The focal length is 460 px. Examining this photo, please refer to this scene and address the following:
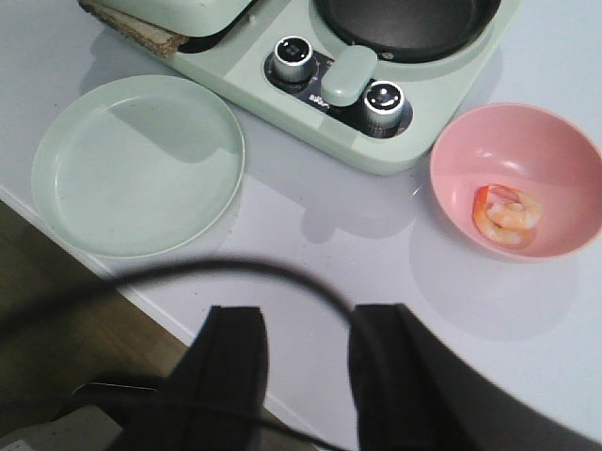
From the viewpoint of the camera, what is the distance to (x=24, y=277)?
122.8cm

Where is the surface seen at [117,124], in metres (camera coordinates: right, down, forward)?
(-0.172, -0.086, 0.443)

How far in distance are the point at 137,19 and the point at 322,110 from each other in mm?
180

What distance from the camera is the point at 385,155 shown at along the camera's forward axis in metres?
0.362

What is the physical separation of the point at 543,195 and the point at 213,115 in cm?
30.0

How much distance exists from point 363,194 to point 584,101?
239mm

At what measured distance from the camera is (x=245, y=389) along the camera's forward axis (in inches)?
3.20

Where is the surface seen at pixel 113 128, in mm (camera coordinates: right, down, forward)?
(-175, -82, 441)

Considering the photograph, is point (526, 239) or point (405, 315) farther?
point (526, 239)

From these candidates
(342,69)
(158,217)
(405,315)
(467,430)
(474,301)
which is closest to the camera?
(467,430)

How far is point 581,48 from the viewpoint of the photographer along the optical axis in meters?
0.477

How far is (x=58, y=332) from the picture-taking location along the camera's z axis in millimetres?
1178

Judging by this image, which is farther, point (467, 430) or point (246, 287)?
point (246, 287)

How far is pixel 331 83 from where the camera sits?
0.335 metres

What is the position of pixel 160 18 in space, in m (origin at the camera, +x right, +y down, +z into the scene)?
(-0.112, -0.160, 0.380)

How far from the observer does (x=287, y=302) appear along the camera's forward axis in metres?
0.377

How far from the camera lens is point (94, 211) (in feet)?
1.339

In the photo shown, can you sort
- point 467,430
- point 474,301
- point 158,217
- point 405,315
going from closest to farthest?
point 467,430 < point 405,315 < point 474,301 < point 158,217

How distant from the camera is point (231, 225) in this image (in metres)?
0.404

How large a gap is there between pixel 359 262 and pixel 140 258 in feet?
0.605

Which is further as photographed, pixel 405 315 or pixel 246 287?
pixel 246 287

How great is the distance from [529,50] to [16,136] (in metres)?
0.516

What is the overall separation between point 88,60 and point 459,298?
430 mm
